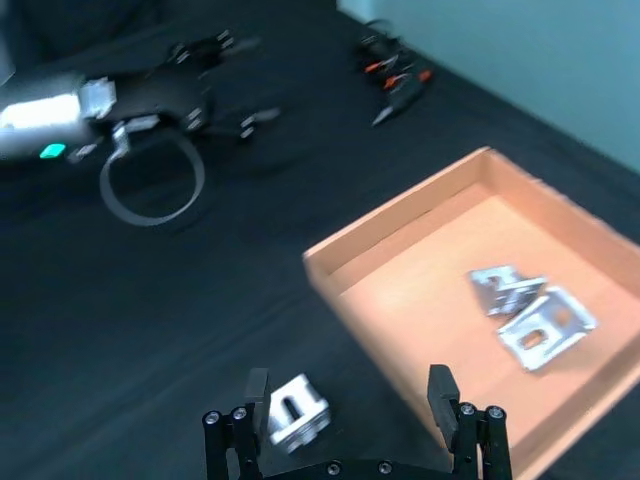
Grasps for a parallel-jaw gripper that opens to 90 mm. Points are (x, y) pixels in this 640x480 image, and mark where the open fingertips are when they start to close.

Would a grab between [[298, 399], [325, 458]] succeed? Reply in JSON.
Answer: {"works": true}

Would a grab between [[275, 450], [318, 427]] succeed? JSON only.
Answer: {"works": false, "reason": "finger_hits_object"}

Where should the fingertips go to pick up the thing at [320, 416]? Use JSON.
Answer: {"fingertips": [[294, 414], [317, 452]]}

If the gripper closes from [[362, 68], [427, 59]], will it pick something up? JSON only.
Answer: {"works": true}

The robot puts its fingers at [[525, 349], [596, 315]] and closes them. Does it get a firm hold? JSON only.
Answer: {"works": true}

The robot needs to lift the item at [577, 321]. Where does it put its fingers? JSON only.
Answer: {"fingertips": [[465, 286], [588, 344]]}

